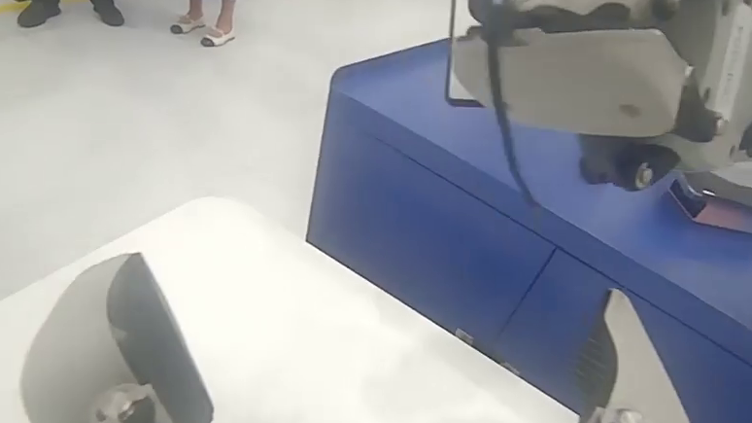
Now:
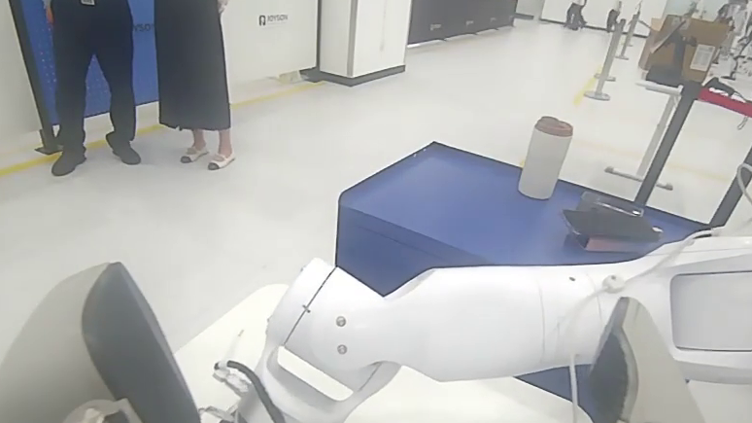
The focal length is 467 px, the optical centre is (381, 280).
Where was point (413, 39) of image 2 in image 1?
out of view
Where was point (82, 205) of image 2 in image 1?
[45, 65]
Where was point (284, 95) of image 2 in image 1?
out of view
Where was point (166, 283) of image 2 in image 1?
[127, 172]
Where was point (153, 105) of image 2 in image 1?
out of view
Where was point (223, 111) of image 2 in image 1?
out of view
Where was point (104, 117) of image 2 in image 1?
out of view
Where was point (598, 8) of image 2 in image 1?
out of view
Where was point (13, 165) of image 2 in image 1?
out of view
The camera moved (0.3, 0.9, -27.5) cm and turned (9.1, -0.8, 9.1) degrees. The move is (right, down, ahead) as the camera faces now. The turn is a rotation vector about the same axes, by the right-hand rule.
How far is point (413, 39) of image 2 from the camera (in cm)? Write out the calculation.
Match in image 1: out of view, so can't triangulate
Depth ≈ 573.3 cm
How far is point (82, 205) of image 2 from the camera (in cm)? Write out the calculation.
Match in image 1: (45, 65)
Lens distortion: too large to triangulate
Depth ≈ 237.3 cm
